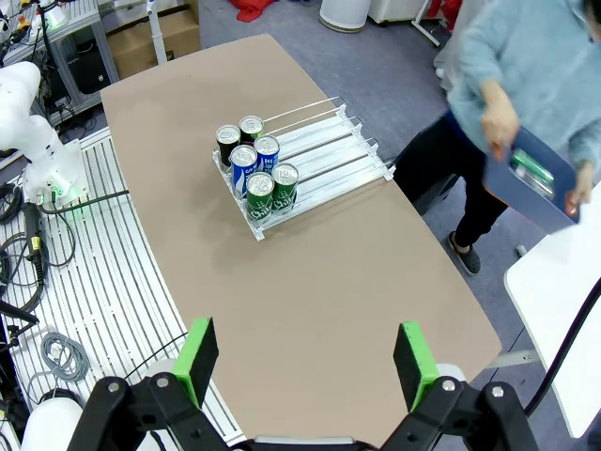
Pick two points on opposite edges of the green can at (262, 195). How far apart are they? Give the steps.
Real size ~ 4.6 cm
Opposite edges: (247, 195), (272, 196)
Size in the image = sqrt((272 - 247)**2 + (196 - 195)**2) = 25 px
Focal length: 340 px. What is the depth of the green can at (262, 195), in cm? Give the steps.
Depth = focal length * real size / size in the image = 340 * 4.6 / 25 = 62.6 cm
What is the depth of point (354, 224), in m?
0.762
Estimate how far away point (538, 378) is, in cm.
153.3
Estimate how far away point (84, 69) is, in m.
1.684
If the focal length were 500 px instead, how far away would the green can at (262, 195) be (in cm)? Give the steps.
Depth = focal length * real size / size in the image = 500 * 4.6 / 25 = 92.0 cm
